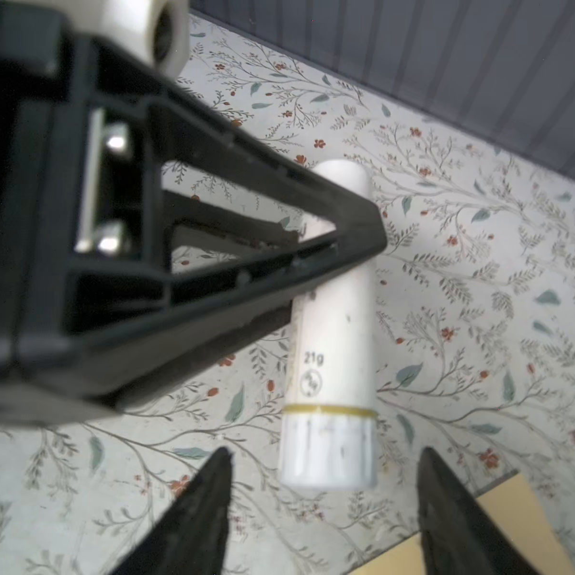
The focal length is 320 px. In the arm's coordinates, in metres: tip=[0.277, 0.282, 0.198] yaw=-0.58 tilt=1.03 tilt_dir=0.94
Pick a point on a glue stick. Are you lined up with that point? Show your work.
Glue stick: at (331, 349)
Spot straight below the gripper: (323, 464)
Error right in the image ≈ -0.001 m
Error up in the image ≈ 0.022 m
Image right, in the arm's axes = (cos(yaw), sin(yaw)) = (cos(-0.58), sin(-0.58)) = (0.836, -0.548)
Image up, in the arm's axes = (-sin(yaw), cos(yaw)) = (0.548, 0.836)
Move = error right · image right + error up · image up = -0.001 · (0.836, -0.548) + 0.022 · (0.548, 0.836) = (0.011, 0.019) m
New position = tip + move = (0.277, 0.282) + (0.011, 0.019) = (0.288, 0.301) m
Distance to move = √(0.011² + 0.019²) = 0.022 m
Lined up (within 0.02 m)? 0.022 ≥ 0.02, so no
